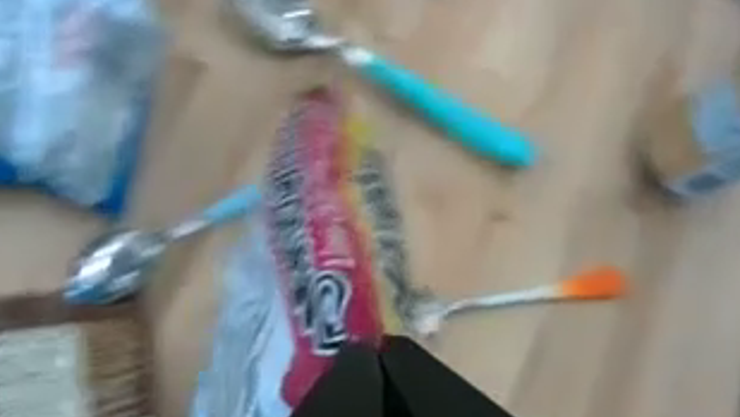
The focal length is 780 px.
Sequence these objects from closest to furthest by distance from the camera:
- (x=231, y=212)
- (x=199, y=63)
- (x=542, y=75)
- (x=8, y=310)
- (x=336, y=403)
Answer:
1. (x=336, y=403)
2. (x=8, y=310)
3. (x=231, y=212)
4. (x=199, y=63)
5. (x=542, y=75)

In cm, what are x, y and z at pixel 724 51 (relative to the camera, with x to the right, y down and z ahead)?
(24.3, -10.8, 56.0)

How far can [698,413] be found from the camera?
0.452 m

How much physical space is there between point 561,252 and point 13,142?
0.297 m

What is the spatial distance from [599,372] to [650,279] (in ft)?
0.232

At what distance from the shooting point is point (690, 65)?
54.2 cm

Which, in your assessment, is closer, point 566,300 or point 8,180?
point 8,180

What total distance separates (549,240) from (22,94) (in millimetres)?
290

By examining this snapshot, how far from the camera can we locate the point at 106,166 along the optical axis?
33.6 cm

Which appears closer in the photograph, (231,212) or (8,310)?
(8,310)

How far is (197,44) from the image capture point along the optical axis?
0.407m

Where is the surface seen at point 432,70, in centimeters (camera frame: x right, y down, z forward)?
(3.5, -8.0, 46.0)

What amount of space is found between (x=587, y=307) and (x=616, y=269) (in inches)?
1.25

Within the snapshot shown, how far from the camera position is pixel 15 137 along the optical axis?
0.315 meters

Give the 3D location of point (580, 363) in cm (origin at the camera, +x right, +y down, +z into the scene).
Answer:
(11.4, 8.5, 43.3)

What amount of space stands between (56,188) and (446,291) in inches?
8.04

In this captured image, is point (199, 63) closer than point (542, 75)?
Yes

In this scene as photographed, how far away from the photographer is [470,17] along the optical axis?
1.586 ft

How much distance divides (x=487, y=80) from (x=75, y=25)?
24.5cm

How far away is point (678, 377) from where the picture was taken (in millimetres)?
455

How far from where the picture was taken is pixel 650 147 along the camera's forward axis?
0.483 m

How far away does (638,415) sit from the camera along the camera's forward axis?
43.6cm

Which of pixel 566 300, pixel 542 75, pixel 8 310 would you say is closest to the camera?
pixel 8 310
